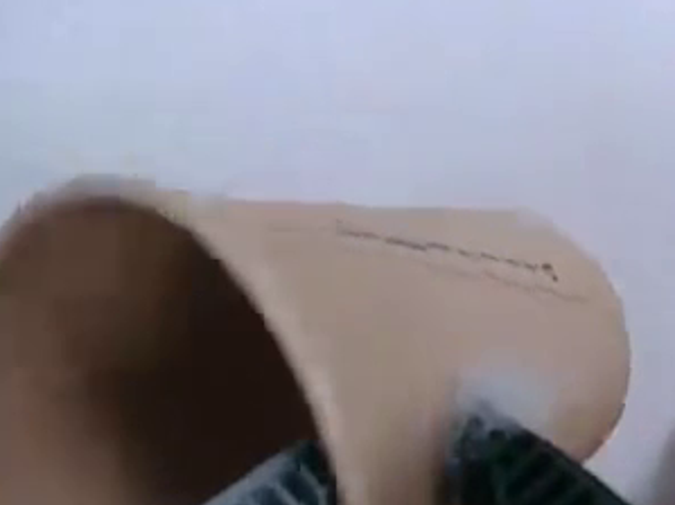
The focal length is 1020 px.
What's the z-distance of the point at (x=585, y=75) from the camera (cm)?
19.4 cm

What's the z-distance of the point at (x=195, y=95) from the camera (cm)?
21.1 cm

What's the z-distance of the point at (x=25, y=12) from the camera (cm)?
22.1 cm

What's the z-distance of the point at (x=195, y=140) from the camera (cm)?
21.0 cm

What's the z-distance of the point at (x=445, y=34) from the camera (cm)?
20.1 cm

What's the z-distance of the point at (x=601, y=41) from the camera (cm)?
19.4 cm

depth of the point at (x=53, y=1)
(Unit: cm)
22.0 cm

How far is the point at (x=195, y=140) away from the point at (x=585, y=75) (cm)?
7.9 cm

